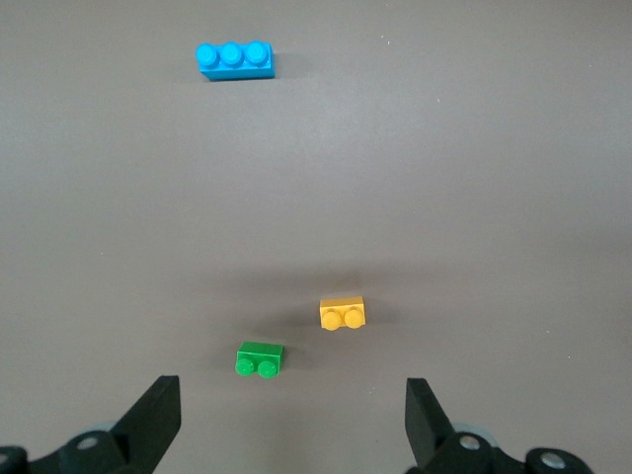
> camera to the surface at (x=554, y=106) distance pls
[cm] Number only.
51.2
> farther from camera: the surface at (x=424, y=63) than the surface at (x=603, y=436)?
Nope.
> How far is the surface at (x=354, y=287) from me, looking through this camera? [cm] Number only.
56.6
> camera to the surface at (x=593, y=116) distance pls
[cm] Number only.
51.3
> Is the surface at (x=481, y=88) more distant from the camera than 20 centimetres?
Yep.
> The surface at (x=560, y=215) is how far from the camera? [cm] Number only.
53.9
